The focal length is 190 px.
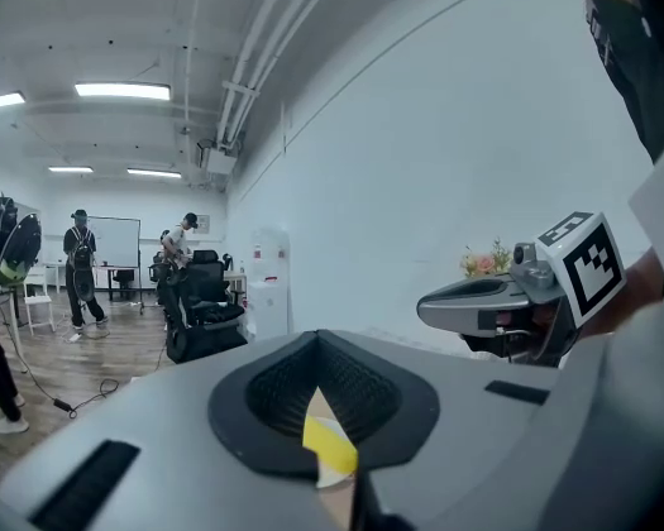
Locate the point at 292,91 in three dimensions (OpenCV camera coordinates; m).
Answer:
(-0.358, -1.742, 1.415)

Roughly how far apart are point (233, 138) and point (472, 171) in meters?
2.87

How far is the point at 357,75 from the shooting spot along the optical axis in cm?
80.1

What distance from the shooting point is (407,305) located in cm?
74.6

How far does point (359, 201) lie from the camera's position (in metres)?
0.92

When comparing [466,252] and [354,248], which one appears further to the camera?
[354,248]

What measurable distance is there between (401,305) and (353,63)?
1410 mm

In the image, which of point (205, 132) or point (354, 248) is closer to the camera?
point (354, 248)

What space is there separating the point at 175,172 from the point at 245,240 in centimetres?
252.0

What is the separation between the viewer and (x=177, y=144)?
8.595ft

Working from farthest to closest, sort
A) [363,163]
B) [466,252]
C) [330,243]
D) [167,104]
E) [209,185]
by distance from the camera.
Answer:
[209,185] > [167,104] > [330,243] > [363,163] > [466,252]

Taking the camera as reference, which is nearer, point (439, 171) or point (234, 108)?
point (439, 171)

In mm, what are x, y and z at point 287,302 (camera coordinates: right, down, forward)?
(-369, 321, 1583)

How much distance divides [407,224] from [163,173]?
4726 millimetres

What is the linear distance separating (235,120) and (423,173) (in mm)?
2355

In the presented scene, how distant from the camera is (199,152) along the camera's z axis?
2587 mm

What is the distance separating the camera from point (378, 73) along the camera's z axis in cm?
69.7

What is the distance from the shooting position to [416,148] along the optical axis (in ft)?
2.14

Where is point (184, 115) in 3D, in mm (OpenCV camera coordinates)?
(-2368, -2374, 1941)

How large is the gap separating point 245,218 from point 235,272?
1071mm

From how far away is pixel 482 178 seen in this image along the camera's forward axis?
1.609 ft

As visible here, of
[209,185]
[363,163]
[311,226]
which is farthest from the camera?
[209,185]

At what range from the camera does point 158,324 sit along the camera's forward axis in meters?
2.19
